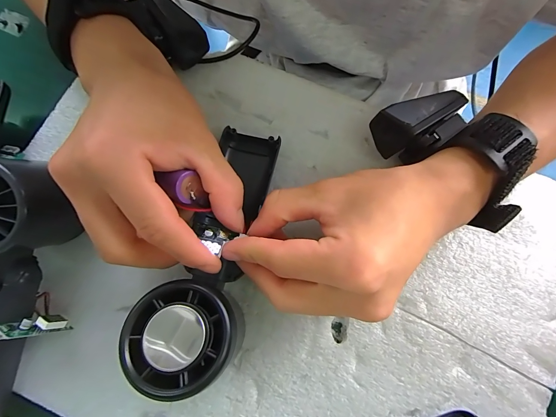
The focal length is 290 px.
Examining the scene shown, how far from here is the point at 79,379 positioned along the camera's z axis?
0.657ft

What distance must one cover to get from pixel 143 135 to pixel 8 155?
153 mm

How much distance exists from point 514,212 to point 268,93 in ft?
0.61

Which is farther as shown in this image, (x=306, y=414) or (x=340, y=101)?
(x=340, y=101)

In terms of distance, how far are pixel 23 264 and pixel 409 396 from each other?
0.834 ft

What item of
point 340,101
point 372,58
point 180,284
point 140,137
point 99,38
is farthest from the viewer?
point 372,58

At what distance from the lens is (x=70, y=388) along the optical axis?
7.85 inches

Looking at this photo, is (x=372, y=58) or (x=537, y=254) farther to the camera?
(x=372, y=58)

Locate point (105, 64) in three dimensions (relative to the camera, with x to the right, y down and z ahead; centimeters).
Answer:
(-9.8, -8.3, 17.4)

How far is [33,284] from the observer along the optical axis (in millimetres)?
193

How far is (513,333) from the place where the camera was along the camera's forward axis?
0.18 m

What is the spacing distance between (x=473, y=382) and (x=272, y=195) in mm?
176

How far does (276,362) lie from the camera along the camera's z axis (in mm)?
194

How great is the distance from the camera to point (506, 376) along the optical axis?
178 millimetres

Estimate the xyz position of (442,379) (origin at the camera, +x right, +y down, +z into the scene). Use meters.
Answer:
(0.107, 0.110, 0.183)

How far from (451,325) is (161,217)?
0.622 ft

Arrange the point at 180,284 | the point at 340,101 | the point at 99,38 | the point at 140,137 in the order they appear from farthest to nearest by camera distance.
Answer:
the point at 340,101 > the point at 99,38 > the point at 180,284 > the point at 140,137

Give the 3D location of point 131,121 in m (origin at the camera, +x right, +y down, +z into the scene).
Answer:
(-0.067, -0.041, 0.141)

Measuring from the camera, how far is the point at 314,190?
0.516 ft

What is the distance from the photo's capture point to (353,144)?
8.72 inches

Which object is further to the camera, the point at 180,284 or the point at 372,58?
the point at 372,58

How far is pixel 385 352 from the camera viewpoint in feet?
0.62
